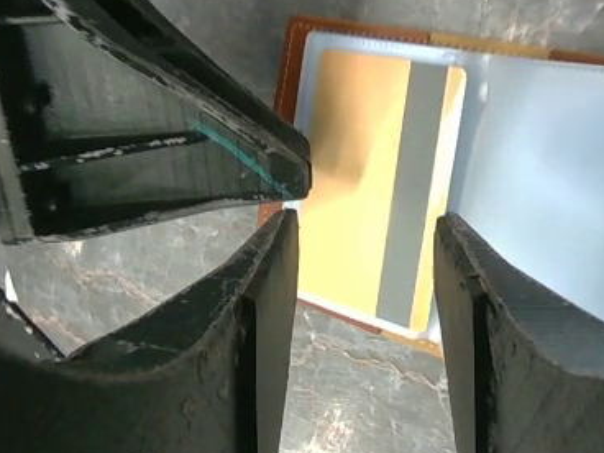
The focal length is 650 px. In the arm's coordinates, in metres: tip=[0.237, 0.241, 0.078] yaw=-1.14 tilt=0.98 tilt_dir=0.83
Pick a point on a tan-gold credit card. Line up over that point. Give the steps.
Tan-gold credit card: at (384, 122)
Going straight down, the gripper lands at: (457, 203)
Offset right in the image ≈ -0.023 m
Offset up in the image ≈ 0.026 m
Image right, in the arm's axes = (cos(yaw), sin(yaw)) = (cos(-1.14), sin(-1.14)) = (0.418, -0.909)
Image up, in the arm's axes = (-sin(yaw), cos(yaw)) = (0.909, 0.418)
Move = offset right · image right + offset up · image up = -0.023 · (0.418, -0.909) + 0.026 · (0.909, 0.418) = (0.014, 0.032) m
New position = tip + move = (0.237, 0.241) + (0.014, 0.032) = (0.251, 0.273) m
Length of the move = √(0.014² + 0.032²) = 0.035 m
Lined up before the move (within 0.02 m)? 0.035 ≥ 0.02, so no
